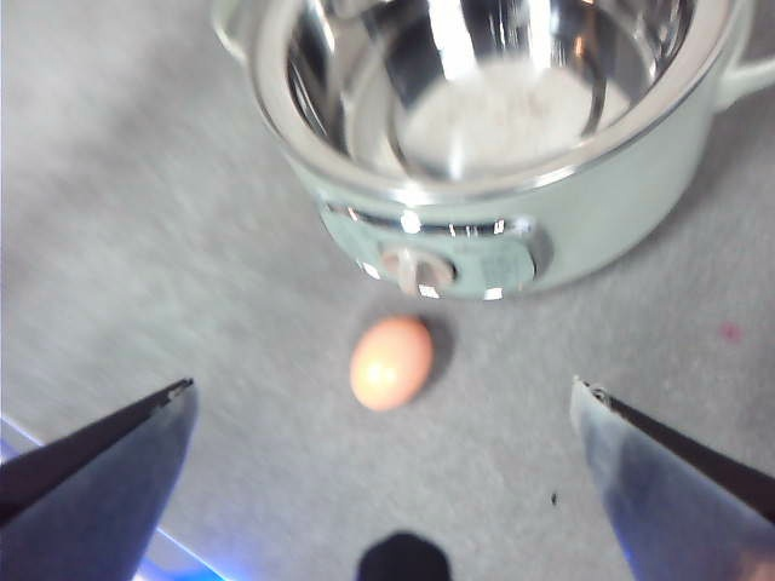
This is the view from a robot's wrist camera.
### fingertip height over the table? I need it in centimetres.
The fingertips are 19.8 cm off the table.

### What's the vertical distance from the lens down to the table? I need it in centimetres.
The camera is 32.7 cm above the table.

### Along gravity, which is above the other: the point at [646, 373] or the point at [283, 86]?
Of the point at [646, 373] and the point at [283, 86], the point at [283, 86] is higher.

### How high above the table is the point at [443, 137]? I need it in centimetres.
Relative to the table, the height of the point at [443, 137] is 1.8 cm.

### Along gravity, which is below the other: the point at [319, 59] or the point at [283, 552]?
Of the point at [319, 59] and the point at [283, 552], the point at [283, 552] is lower.

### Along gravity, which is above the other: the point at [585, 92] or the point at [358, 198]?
Of the point at [585, 92] and the point at [358, 198], the point at [358, 198] is higher.

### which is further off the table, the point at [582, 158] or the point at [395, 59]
The one that's higher is the point at [582, 158].

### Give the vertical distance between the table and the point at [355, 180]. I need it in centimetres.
Measured up from the table, the point at [355, 180] is at 12.9 cm.

